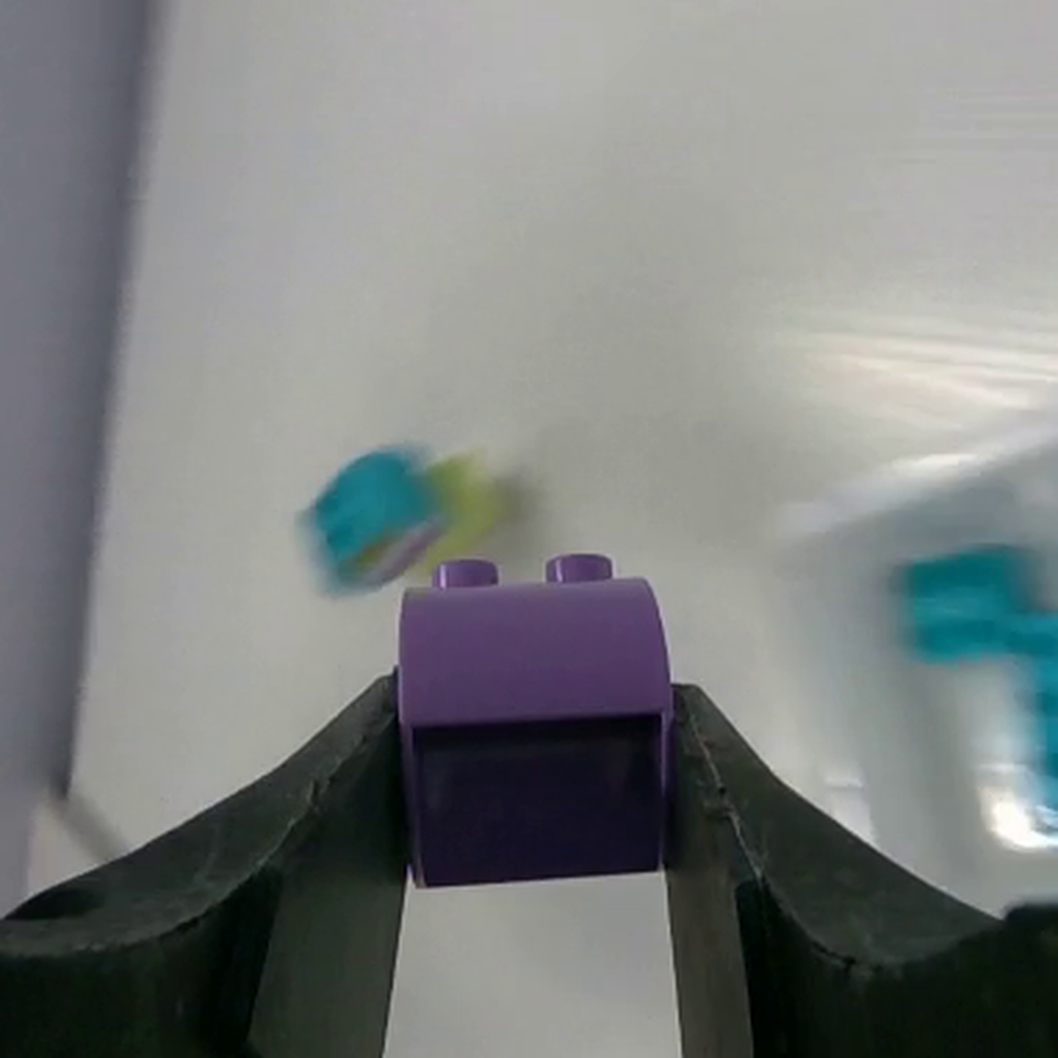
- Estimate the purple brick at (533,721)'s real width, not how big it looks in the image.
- ~1.3 inches
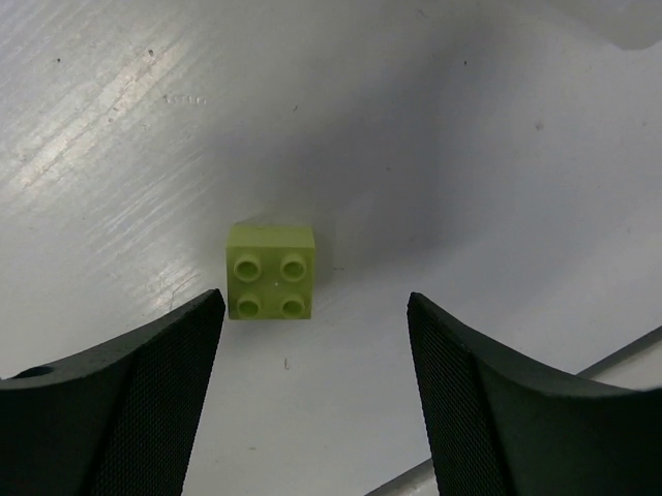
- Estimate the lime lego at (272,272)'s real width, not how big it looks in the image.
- ~1.2 inches
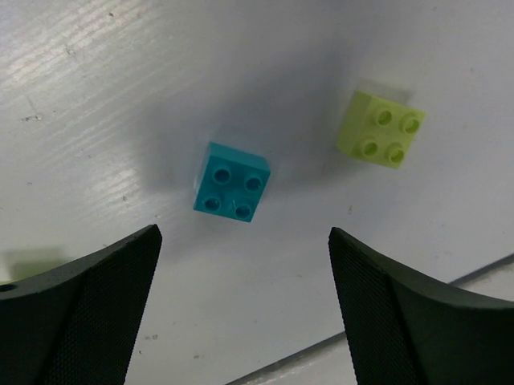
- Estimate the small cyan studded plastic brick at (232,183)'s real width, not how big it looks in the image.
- ~1.2 inches
